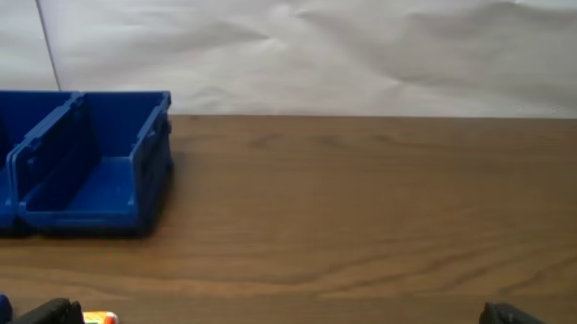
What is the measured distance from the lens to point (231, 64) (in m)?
0.567

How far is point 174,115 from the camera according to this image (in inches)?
23.70

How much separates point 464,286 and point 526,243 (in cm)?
9.3

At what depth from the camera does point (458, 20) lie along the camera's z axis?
0.551m

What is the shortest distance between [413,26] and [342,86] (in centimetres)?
11.7

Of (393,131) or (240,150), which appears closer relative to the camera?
(240,150)

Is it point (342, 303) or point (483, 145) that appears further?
point (483, 145)

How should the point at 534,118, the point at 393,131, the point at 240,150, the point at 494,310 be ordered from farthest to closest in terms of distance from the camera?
the point at 534,118
the point at 393,131
the point at 240,150
the point at 494,310

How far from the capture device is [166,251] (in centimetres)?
35.9

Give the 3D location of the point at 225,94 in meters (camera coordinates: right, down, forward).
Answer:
(-0.087, -0.092, 0.588)

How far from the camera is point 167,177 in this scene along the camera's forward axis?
0.463m

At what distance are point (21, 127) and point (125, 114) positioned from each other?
0.115 meters

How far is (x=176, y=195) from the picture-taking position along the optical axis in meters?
0.432

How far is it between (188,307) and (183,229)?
0.308 feet

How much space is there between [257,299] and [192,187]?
0.564 feet

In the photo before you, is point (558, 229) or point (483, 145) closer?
point (558, 229)

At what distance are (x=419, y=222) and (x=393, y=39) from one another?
26.9 centimetres

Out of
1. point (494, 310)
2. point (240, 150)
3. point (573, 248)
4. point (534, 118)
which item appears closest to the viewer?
point (494, 310)

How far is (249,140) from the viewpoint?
54.6 centimetres

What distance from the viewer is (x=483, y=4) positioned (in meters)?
0.541

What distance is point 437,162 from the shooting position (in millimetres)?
506

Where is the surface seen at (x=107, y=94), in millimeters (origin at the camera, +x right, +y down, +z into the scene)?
(-192, -71, 455)

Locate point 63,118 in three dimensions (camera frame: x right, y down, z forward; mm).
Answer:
(-212, -41, 401)
